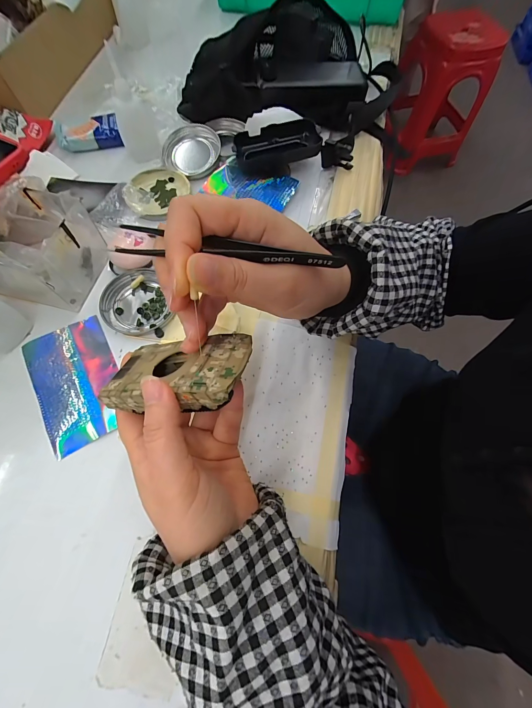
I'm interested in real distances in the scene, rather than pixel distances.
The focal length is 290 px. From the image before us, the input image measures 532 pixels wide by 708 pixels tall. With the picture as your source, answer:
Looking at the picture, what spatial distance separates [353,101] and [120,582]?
60.7 centimetres

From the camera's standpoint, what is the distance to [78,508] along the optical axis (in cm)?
24.1

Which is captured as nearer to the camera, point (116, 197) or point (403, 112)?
point (116, 197)

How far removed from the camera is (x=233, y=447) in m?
0.201

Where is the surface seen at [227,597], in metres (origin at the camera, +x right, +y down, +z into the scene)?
(-0.018, 0.114, 0.133)

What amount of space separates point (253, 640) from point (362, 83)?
1.972ft

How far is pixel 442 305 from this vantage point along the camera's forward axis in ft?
1.018

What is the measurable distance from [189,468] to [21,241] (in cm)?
34.4

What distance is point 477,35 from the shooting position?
3.952 feet

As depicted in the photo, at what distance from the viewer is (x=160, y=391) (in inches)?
5.88

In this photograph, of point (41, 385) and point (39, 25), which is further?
point (39, 25)

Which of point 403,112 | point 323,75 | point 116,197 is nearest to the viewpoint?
point 116,197

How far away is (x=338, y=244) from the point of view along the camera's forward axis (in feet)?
0.754

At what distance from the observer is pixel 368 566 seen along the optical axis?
0.363m

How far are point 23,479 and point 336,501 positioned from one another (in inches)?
10.64

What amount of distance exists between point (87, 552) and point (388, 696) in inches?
9.12

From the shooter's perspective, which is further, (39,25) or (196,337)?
(39,25)

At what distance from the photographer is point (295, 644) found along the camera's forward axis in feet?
0.445

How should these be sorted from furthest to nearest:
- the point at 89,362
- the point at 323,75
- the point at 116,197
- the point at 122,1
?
1. the point at 122,1
2. the point at 323,75
3. the point at 116,197
4. the point at 89,362

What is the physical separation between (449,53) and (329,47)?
3.919ft

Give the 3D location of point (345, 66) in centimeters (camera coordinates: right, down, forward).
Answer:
(11.6, -41.9, 41.6)

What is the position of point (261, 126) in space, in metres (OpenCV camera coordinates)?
(-0.006, -0.295, 0.371)

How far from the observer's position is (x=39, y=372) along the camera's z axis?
28.0 centimetres
